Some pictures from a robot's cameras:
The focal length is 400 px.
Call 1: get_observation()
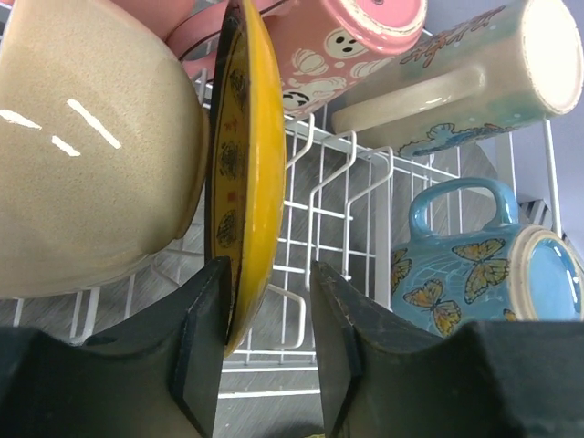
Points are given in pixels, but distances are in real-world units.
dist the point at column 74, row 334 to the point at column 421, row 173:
33.5 centimetres.
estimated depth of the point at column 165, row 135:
12.9 centimetres.
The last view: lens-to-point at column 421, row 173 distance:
40.5 centimetres.
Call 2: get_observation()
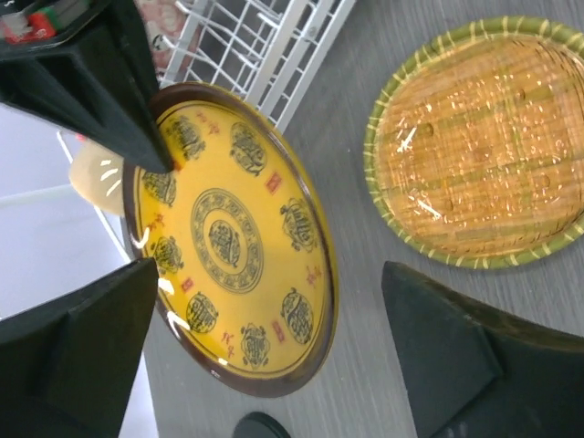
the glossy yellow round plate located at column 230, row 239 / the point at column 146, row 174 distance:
6.6 centimetres.
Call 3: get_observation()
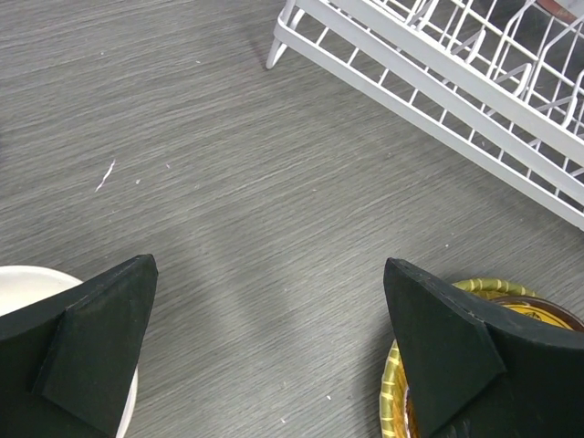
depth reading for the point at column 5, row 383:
6.4 centimetres.
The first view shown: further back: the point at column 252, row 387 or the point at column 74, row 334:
The point at column 252, row 387.
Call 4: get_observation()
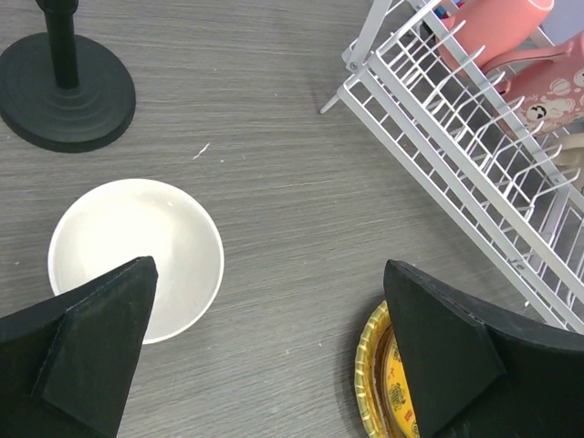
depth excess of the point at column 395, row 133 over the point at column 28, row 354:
39.0 centimetres.
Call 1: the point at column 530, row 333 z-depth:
3.5 centimetres.
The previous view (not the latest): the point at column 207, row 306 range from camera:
26.2 centimetres.
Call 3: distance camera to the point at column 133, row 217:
26.3 centimetres.
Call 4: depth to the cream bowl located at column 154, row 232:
32.0 centimetres.
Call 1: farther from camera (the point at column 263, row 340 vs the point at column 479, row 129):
The point at column 263, row 340.
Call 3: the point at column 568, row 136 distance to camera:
23.0 centimetres.
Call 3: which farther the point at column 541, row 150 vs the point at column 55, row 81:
The point at column 541, row 150.
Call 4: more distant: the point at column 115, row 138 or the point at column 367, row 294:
The point at column 367, row 294.
